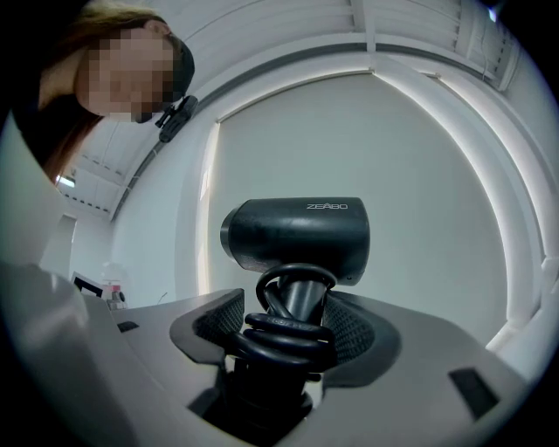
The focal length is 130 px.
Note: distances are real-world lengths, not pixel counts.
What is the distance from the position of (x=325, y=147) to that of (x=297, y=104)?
20.99 inches

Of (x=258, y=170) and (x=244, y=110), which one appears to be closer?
(x=258, y=170)

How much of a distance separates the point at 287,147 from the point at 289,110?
0.41 meters

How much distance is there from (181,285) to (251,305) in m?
0.42

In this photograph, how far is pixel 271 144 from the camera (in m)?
0.70

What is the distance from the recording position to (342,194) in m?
0.48

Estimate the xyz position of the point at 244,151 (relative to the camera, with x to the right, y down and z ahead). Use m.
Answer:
(-0.236, -0.463, 0.761)

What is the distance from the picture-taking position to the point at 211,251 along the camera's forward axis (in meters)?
0.63

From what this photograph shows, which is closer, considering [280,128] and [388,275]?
[388,275]

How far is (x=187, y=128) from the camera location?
108.8cm

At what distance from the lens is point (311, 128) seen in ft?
2.08

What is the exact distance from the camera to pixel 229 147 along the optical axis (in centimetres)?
84.5

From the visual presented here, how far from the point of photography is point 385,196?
418 mm

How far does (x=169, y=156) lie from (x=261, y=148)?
1.14m

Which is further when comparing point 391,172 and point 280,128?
point 280,128

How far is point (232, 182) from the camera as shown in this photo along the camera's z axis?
71.0 cm

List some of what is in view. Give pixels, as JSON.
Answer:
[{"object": "coiled cord", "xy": [281, 335]}]

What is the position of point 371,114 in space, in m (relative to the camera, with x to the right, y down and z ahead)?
(0.517, -0.625, 0.532)
